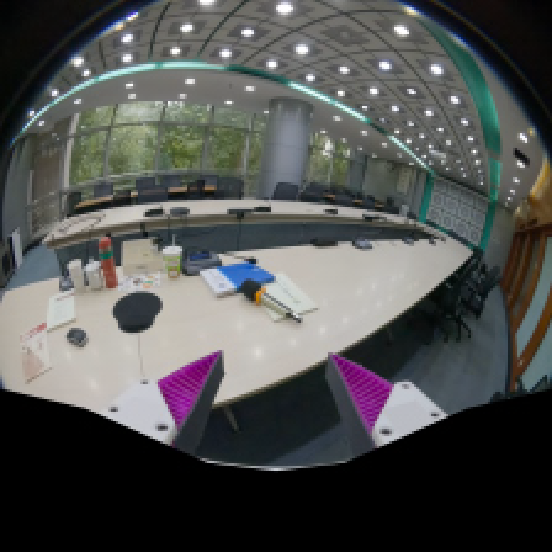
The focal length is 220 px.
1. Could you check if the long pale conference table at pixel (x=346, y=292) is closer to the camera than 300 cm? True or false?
true
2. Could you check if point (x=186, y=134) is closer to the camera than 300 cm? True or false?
false
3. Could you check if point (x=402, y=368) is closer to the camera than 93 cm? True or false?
false
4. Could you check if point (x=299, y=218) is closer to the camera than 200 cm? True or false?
false
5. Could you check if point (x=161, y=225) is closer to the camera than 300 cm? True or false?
true
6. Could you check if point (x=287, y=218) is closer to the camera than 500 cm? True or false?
true
